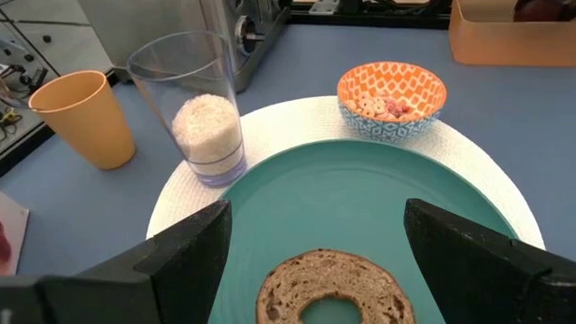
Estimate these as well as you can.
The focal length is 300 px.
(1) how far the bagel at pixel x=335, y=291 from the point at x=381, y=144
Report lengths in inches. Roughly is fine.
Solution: The distance is about 6in.
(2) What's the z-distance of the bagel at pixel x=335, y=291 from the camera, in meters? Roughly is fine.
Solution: About 0.22m from the camera.
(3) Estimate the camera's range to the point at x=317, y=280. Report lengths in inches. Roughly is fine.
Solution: Depth: 9in.
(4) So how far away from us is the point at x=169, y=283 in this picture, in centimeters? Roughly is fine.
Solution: Depth: 6cm.
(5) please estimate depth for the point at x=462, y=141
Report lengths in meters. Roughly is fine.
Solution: Looks like 0.35m.
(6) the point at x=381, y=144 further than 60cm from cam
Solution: Nope.
